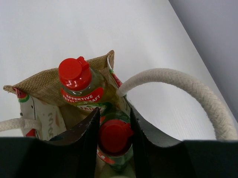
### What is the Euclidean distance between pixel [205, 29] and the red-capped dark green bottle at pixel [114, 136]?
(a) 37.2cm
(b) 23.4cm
a

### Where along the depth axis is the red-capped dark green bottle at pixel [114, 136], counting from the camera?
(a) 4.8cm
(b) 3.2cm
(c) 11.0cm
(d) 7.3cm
c

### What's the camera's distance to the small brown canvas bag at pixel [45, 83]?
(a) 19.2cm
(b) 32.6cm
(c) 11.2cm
a

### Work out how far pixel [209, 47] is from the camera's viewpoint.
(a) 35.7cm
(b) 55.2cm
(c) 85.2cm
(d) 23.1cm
a

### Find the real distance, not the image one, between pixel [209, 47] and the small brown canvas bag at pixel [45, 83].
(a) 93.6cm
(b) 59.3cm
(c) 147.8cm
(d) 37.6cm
d

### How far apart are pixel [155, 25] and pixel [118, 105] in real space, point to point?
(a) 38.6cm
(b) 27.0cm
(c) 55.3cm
b

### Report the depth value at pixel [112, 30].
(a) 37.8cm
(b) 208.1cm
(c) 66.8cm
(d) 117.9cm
a

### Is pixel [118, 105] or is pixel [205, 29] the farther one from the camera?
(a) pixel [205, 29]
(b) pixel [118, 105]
a

